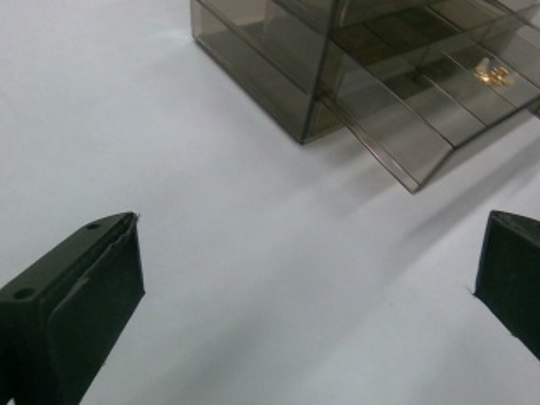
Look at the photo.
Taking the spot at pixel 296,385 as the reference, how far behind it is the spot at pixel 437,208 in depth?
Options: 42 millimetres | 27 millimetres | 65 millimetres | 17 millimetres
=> 65 millimetres
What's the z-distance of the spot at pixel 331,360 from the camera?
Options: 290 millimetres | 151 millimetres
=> 151 millimetres
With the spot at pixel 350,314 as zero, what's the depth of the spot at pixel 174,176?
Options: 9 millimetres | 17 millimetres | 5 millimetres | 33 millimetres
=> 33 millimetres
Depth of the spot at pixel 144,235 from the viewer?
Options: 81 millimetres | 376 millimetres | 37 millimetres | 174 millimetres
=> 174 millimetres
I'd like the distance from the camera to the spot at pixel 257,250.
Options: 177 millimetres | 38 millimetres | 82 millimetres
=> 177 millimetres
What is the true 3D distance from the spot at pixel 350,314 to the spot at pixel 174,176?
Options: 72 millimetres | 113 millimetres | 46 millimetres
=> 113 millimetres
